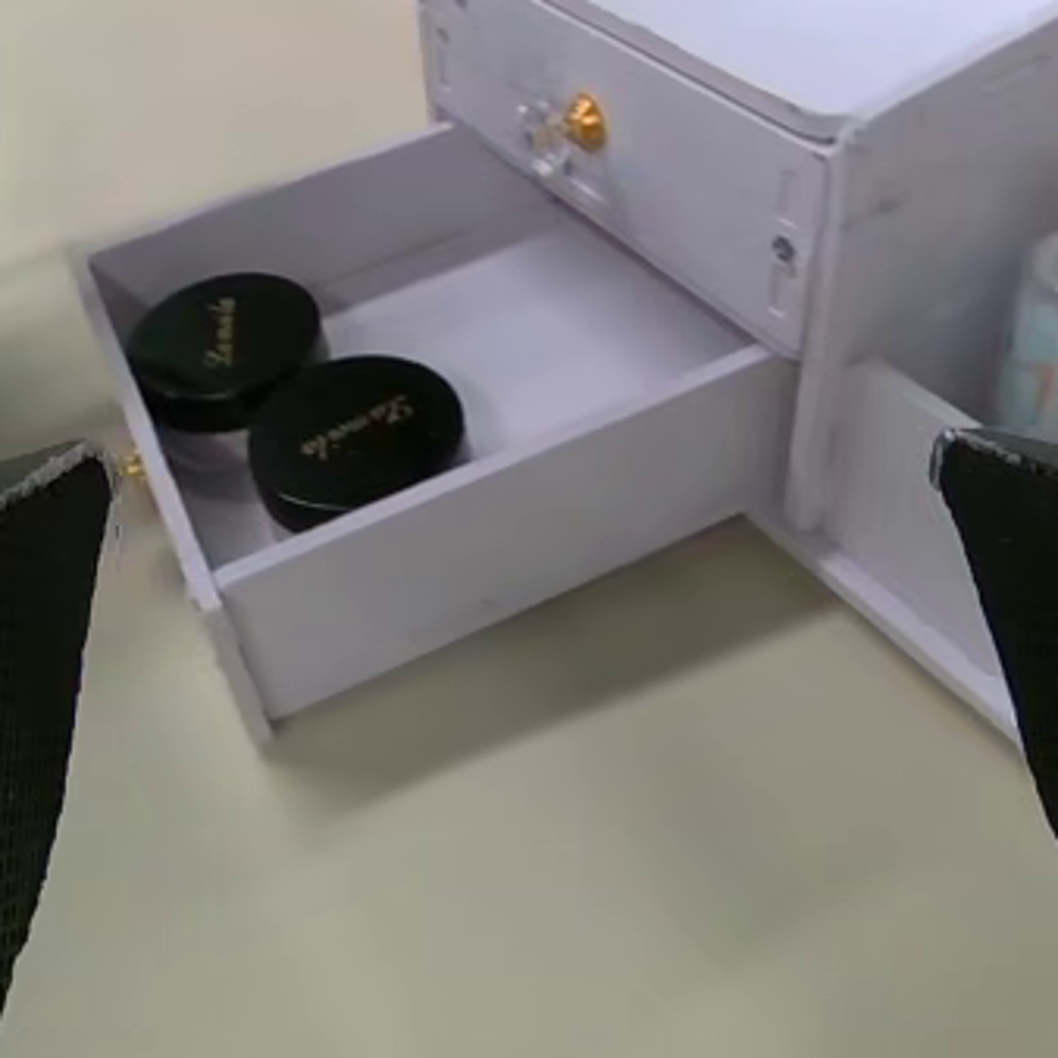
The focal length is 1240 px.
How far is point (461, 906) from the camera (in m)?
0.241
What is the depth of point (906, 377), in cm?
27.4
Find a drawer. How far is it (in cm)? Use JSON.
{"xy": [627, 421], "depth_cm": 26.5}
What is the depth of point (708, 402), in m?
0.274
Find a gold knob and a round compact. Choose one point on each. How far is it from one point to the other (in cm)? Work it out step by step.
Gold knob: at (586, 126), depth ≈ 29.7 cm
Round compact: at (370, 424), depth ≈ 29.4 cm
Difference across the image ≈ 8.8 cm
Depth difference = 29.7 - 29.4 = 0.3 cm
Straight-line distance = sqrt(difference across the image^2 + depth difference^2) = sqrt(8.8^2 + 0.3^2) = 8.8 cm
